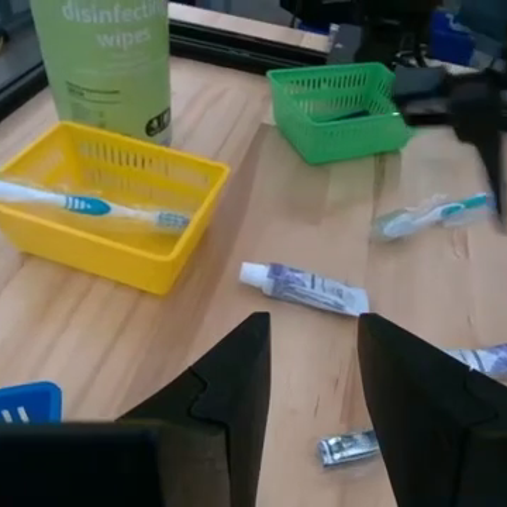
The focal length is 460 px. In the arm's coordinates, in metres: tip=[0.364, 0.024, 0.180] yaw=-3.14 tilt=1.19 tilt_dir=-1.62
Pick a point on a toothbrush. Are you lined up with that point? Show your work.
Toothbrush: at (0, 190)
Going straight down, the gripper lands: below the image
Gap right in the image ≈ -0.183 m
Gap up in the image ≈ 0.187 m
Image right, in the arm's axes = (cos(yaw), sin(yaw)) = (cos(-3.14), sin(-3.14)) = (-1.000, -0.002)
Image up, in the arm's axes = (-sin(yaw), cos(yaw)) = (0.002, -1.000)
Move = gap right × image right + gap up × image up = -0.183 × (-1.000, -0.002) + 0.187 × (0.002, -1.000) = (0.183, -0.187) m
Goal = tip + move = (0.364, 0.024) + (0.183, -0.187) = (0.547, -0.163) m
Distance to move = √(0.183² + (-0.187)²) = 0.262 m
Lined up (within 0.02 m)? 0.262 ≥ 0.02, so no
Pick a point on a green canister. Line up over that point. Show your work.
Green canister: at (104, 35)
Going straight down, the gripper lands: below the image
Gap right in the image ≈ -0.140 m
Gap up in the image ≈ 0.307 m
Image right, in the arm's axes = (cos(yaw), sin(yaw)) = (cos(-3.14), sin(-3.14)) = (-1.000, -0.002)
Image up, in the arm's axes = (-sin(yaw), cos(yaw)) = (0.002, -1.000)
Move = gap right × image right + gap up × image up = -0.140 × (-1.000, -0.002) + 0.307 × (0.002, -1.000) = (0.141, -0.307) m
Goal = tip + move = (0.364, 0.024) + (0.141, -0.307) = (0.505, -0.283) m
Distance to move = √(0.141² + (-0.307)²) = 0.338 m
Lined up before the move (within 0.02 m)? 0.338 ≥ 0.02, so no
